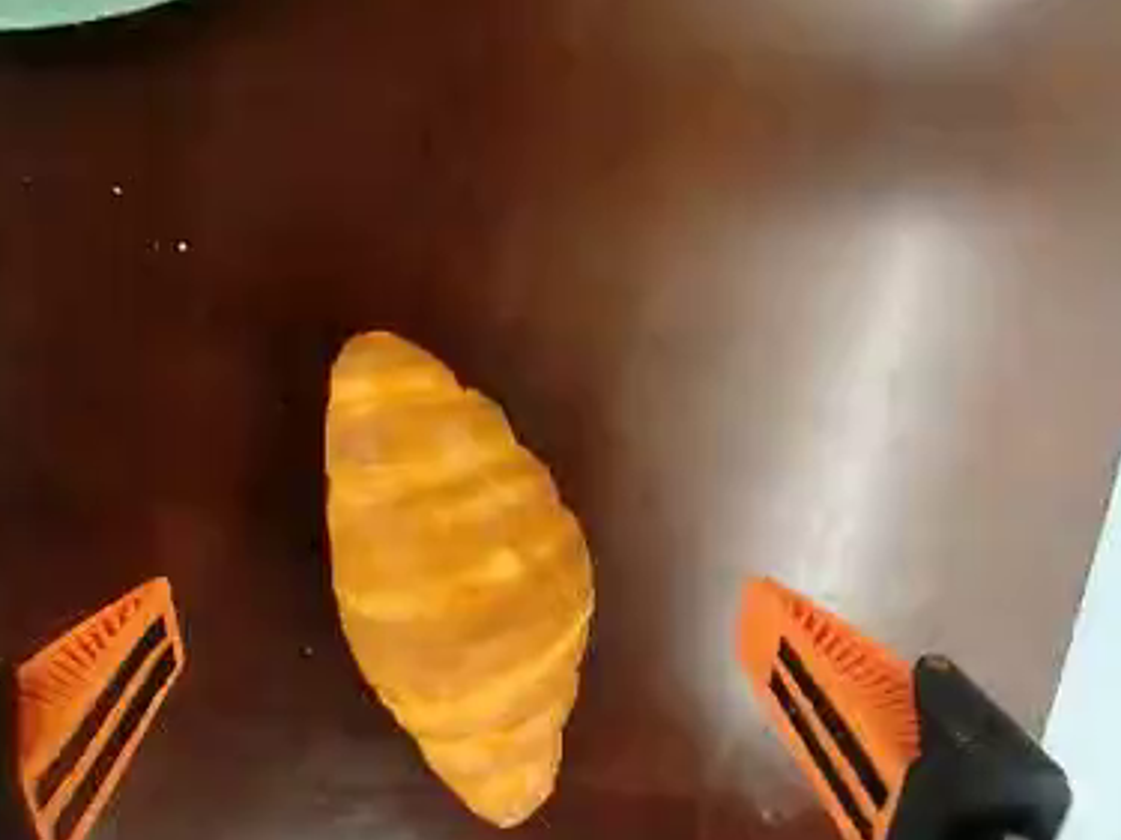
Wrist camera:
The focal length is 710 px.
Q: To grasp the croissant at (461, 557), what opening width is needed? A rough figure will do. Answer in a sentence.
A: The croissant at (461, 557) is approximately 7 centimetres in width.
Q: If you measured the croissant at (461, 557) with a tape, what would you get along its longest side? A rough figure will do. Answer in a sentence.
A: In the real world, the longest dimension of the croissant at (461, 557) is about 11 centimetres.
